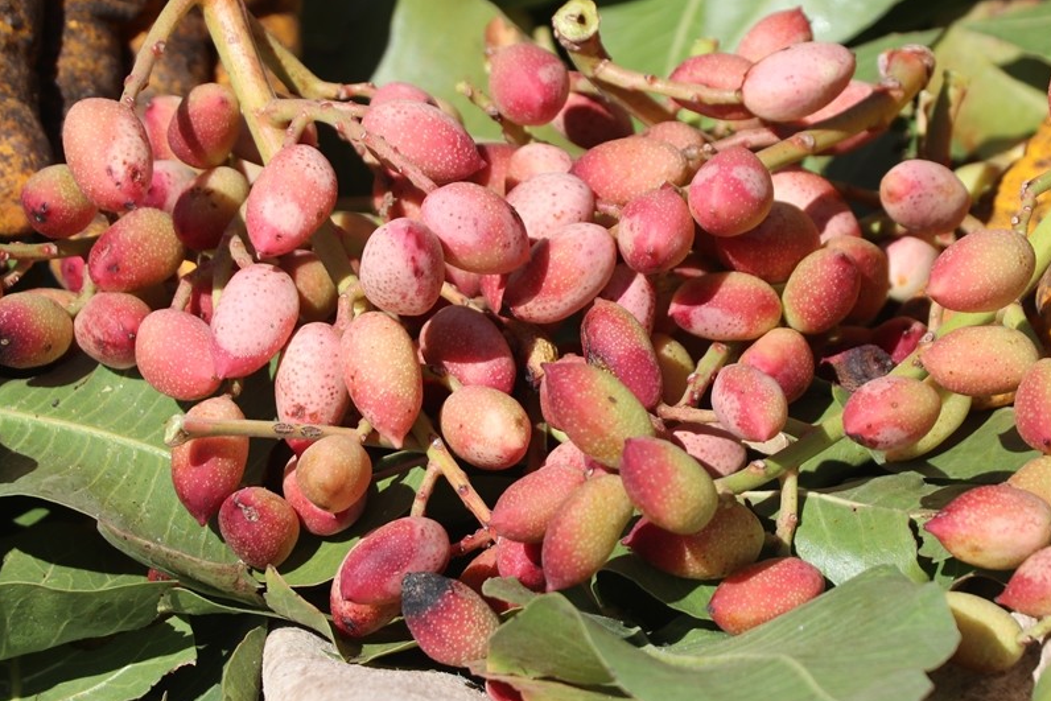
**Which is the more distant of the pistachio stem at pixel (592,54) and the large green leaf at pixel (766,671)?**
The pistachio stem.

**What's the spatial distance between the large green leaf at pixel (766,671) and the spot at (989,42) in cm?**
~23.9 cm.

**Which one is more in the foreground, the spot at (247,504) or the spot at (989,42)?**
The spot at (247,504).

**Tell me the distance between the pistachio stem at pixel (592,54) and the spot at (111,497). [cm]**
~12.6 cm.

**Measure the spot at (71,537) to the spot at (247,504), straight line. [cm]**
~7.0 cm.

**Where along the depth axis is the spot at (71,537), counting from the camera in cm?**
~43.0 cm.

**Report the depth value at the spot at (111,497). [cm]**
~40.3 cm.

